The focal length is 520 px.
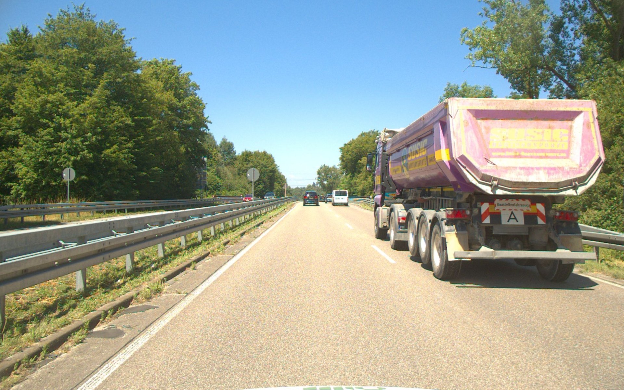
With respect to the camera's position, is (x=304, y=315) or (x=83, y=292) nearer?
(x=304, y=315)

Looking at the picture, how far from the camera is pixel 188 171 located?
6074 cm

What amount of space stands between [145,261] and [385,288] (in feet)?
16.7

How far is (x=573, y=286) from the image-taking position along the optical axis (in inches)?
350

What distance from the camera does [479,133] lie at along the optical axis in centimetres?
763

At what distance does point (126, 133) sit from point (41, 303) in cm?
3818

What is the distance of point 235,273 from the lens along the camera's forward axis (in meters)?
10.1

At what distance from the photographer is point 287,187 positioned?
71871mm

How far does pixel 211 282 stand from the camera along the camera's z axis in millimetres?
8946

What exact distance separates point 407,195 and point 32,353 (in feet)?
48.8

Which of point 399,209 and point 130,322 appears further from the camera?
point 399,209

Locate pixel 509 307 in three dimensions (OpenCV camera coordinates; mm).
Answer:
(2690, 1543, 7333)

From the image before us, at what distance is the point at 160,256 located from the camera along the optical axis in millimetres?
11384

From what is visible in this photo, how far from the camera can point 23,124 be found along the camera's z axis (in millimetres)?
38597

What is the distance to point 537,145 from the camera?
7.62 metres

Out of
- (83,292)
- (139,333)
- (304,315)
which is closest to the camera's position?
(139,333)

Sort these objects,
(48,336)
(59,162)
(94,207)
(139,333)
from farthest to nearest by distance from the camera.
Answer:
(59,162) > (94,207) > (139,333) > (48,336)

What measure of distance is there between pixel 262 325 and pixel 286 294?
1.91m

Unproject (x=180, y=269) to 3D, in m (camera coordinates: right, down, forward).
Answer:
(-2.55, 1.37, 9.76)

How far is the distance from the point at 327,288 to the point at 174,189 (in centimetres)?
5260

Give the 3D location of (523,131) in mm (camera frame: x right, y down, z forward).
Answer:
(3024, -836, 7675)

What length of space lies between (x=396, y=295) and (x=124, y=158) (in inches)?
1405

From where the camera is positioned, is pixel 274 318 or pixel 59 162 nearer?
pixel 274 318
